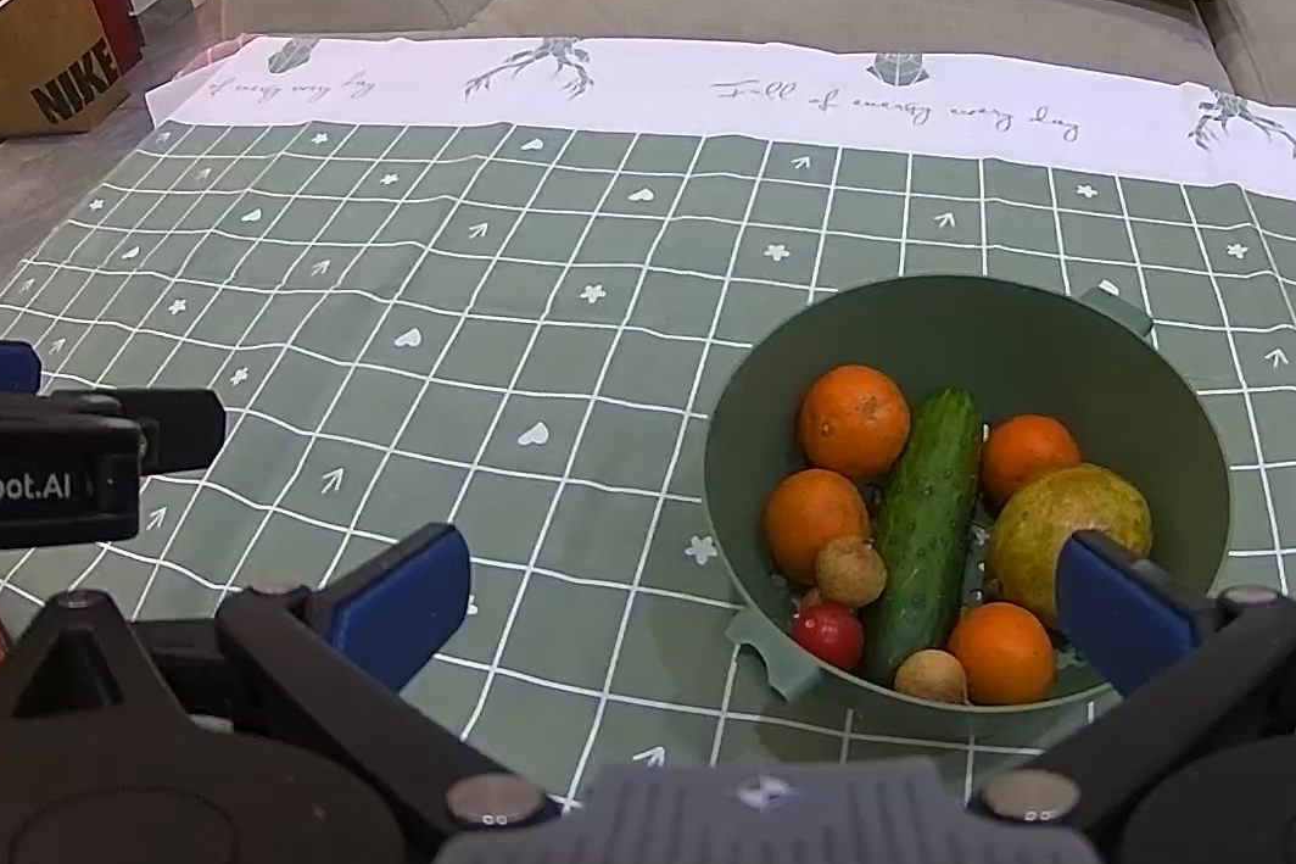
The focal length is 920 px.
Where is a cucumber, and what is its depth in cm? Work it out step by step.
Position in the image: (932, 489)
Opposite edges: (875, 530), (966, 543)
Apparent span = sqrt((966 - 875)^2 + (543 - 530)^2) = 92 px
Real span: about 3.6 cm
Depth = focal length * real span / apparent span = 920 * 3.6 / 92 = 36.0 cm
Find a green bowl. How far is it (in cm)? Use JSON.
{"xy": [1033, 351], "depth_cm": 37.9}
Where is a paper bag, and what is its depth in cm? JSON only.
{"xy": [24, 38], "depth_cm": 137.3}
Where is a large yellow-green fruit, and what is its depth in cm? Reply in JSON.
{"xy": [1067, 500], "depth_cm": 31.5}
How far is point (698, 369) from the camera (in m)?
0.452
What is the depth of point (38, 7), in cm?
136.8
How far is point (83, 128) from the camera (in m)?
1.530
